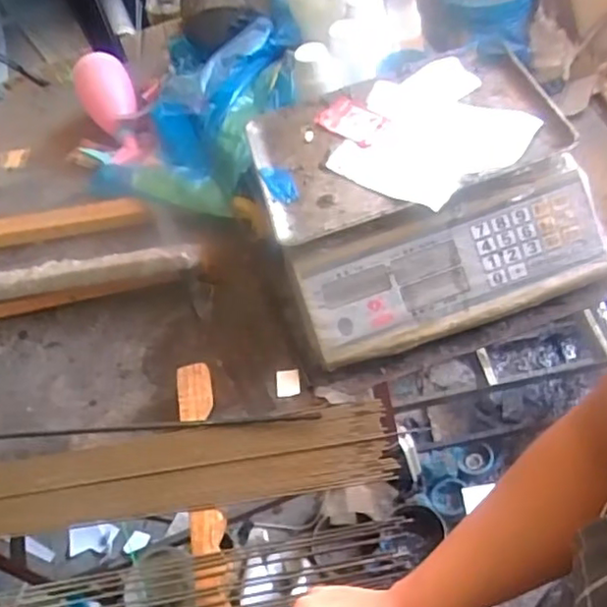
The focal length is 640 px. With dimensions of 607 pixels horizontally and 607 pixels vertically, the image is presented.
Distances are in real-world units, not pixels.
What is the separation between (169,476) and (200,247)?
31.2cm

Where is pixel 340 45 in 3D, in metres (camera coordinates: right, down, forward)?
(0.050, -0.333, 0.863)

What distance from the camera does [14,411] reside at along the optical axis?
0.77 m

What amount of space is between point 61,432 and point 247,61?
0.57 m

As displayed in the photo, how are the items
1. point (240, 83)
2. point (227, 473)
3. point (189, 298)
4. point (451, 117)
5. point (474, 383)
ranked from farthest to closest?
point (474, 383)
point (240, 83)
point (189, 298)
point (451, 117)
point (227, 473)

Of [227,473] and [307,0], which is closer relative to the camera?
[227,473]

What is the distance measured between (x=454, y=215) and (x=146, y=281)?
394 millimetres

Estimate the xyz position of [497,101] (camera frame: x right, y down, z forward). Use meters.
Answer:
(0.218, -0.225, 0.717)

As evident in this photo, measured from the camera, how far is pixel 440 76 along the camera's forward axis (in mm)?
759

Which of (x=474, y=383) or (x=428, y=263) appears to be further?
(x=474, y=383)

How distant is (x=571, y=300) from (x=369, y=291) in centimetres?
21.3

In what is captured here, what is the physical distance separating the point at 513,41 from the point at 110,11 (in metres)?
1.02

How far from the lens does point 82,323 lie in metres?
0.83

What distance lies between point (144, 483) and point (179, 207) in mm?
396

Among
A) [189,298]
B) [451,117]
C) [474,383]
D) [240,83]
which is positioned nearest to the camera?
[451,117]

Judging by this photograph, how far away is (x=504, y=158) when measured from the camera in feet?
2.28

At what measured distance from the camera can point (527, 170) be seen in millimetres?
651

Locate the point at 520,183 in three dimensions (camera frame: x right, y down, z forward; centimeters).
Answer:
(22.4, -12.4, 65.3)

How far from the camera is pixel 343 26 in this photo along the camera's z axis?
0.86 m

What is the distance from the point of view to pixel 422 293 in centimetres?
66.3

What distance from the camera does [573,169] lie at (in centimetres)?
64.4

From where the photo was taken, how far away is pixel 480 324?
0.66 m

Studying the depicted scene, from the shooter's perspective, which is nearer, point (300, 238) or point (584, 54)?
point (300, 238)
